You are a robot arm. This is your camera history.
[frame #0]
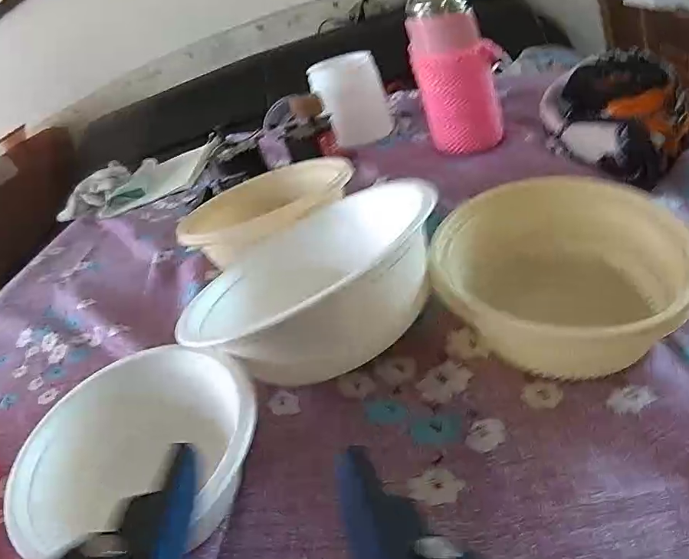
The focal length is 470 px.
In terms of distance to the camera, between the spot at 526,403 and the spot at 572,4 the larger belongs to the spot at 572,4.
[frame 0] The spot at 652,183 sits 31.4 cm from the camera.
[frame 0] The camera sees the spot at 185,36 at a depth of 162.7 cm.
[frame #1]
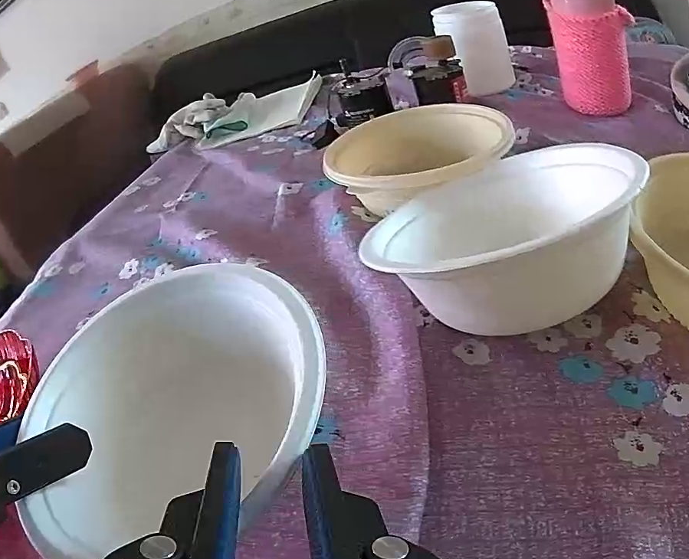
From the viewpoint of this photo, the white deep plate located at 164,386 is 18.6 cm away.
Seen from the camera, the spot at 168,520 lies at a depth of 8.2 cm.
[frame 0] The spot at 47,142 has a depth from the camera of 164.7 cm.
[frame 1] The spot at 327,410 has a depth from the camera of 22.5 cm.
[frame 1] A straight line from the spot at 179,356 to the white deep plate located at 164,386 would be 1.5 cm long.
